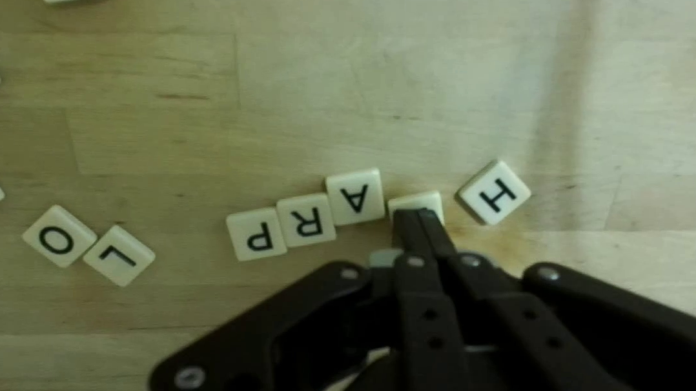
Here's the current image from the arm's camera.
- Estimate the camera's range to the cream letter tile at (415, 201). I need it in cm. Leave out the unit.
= 17.1
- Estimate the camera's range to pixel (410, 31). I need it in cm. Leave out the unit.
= 14.8
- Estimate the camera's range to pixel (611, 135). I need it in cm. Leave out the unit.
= 16.9
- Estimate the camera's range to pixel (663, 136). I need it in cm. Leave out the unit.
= 17.1
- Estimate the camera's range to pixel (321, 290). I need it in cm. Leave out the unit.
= 11.2
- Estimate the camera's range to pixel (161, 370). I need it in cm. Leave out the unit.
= 8.6
